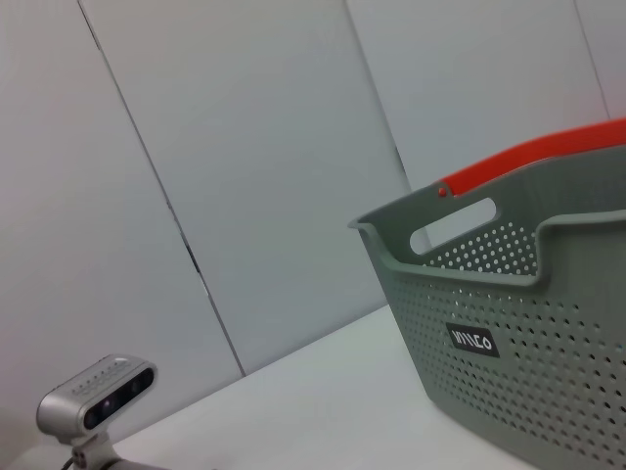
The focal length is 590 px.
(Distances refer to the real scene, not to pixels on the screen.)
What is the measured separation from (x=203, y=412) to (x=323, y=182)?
379mm

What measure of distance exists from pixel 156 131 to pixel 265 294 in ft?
0.94

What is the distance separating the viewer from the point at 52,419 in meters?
0.48

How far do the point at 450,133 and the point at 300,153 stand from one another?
22.5 cm

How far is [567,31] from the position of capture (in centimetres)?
62.4

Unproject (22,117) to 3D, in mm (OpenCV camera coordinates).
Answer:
(-394, -159, 794)

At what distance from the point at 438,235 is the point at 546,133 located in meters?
0.30

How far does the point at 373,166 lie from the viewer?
94.4 cm

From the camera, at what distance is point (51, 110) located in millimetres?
804

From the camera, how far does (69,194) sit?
81.7 cm

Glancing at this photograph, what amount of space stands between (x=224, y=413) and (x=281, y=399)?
86 mm

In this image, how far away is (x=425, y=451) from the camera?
1.682 ft

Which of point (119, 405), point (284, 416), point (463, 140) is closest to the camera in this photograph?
point (119, 405)

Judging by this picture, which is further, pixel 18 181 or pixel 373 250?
pixel 18 181

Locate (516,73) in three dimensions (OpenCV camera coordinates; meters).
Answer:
(0.233, -0.191, 0.703)

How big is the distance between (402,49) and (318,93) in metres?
0.14

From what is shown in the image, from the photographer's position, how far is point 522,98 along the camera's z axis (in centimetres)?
70.8

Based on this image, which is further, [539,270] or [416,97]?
[416,97]

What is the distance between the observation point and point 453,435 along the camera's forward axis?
1.706 ft

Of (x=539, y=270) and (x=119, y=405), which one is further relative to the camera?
(x=119, y=405)

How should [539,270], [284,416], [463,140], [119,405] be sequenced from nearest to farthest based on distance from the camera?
[539,270]
[119,405]
[284,416]
[463,140]

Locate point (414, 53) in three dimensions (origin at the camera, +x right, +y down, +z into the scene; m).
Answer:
(0.134, -0.258, 0.840)

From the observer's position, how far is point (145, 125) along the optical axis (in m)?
0.84
